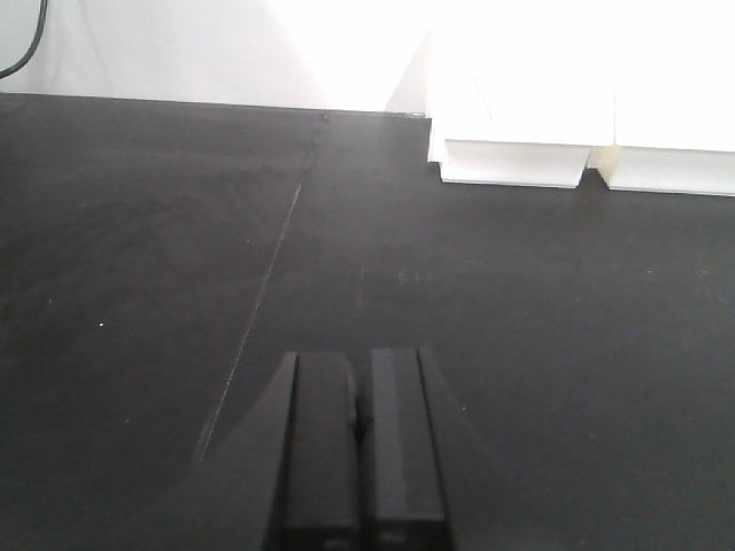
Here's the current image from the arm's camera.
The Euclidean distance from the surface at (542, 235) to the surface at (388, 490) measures 42.2 cm.
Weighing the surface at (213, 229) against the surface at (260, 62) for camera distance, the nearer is the surface at (213, 229).
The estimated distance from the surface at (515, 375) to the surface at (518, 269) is 11.3 cm.
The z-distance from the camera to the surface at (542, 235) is 46.8 cm.
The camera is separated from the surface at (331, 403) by 9.4 cm.
